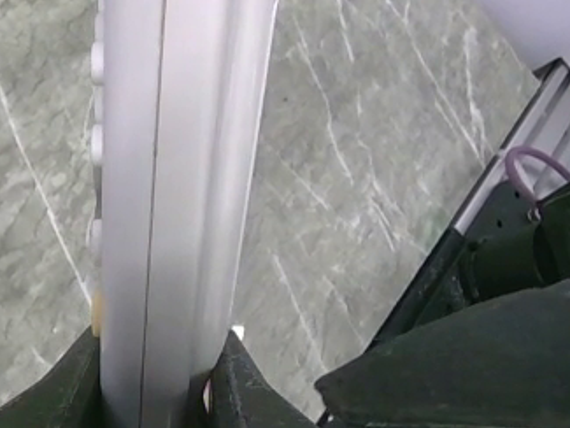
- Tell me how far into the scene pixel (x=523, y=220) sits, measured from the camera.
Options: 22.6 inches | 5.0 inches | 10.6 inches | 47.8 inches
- 22.6 inches
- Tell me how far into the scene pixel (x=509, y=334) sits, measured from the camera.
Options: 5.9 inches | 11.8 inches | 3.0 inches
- 5.9 inches
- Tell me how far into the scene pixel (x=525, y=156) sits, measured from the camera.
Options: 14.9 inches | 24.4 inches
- 24.4 inches
